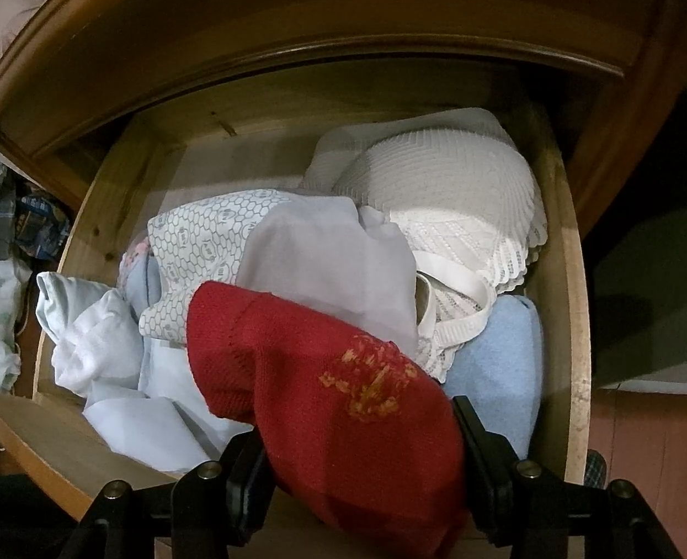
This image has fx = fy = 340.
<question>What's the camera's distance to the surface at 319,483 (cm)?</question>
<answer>About 8.0cm from the camera.</answer>
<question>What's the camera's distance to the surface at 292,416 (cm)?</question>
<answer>About 8.9cm from the camera.</answer>
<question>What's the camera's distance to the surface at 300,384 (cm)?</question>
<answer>About 9.3cm from the camera.</answer>
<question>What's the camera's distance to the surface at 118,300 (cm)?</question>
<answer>About 17.9cm from the camera.</answer>
